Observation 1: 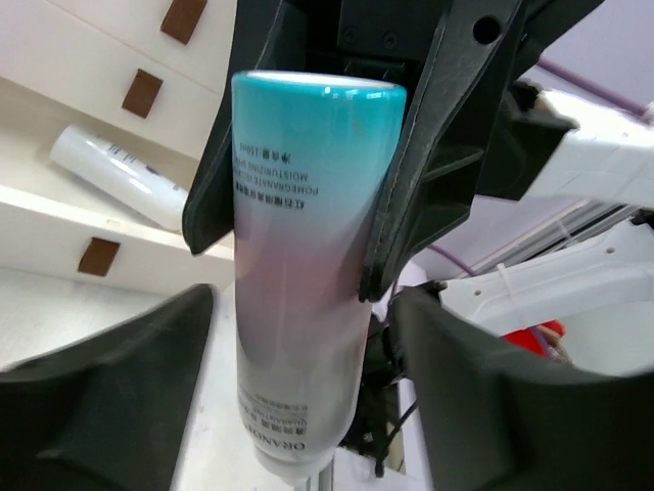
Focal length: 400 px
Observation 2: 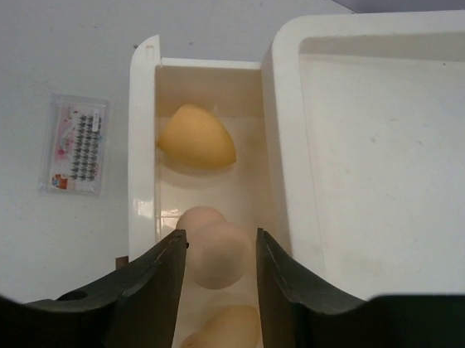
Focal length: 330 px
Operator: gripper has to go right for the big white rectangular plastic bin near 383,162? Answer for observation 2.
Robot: yes
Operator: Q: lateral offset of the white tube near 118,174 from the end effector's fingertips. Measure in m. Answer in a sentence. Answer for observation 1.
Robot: The lateral shift required before the jaws line up with the white tube near 118,174 is 0.187 m left.
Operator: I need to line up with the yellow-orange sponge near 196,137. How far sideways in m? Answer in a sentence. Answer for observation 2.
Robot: The left/right gap between the gripper fingers and the yellow-orange sponge near 196,137 measures 0.018 m left.
